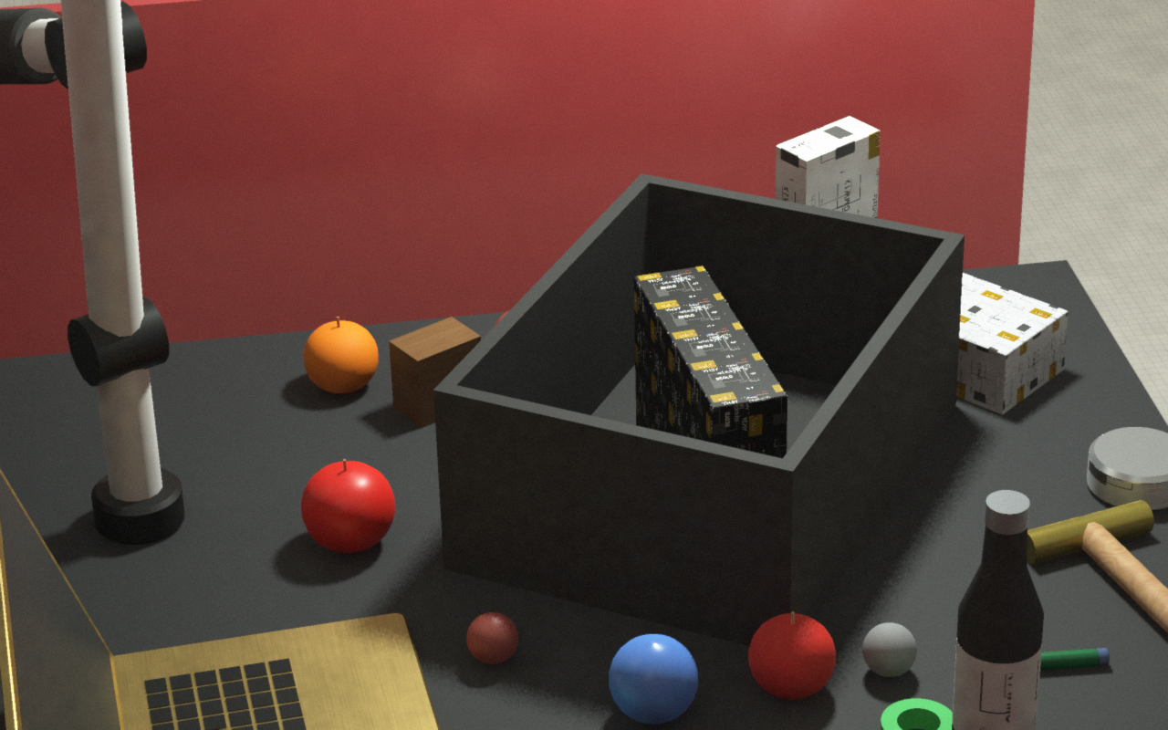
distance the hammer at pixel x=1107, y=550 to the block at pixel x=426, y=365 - 0.61 m
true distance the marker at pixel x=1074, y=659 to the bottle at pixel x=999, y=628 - 0.21 m
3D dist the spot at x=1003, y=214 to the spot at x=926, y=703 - 0.91 m
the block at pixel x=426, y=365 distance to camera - 2.49 m
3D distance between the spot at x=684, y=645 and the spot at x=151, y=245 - 0.83 m
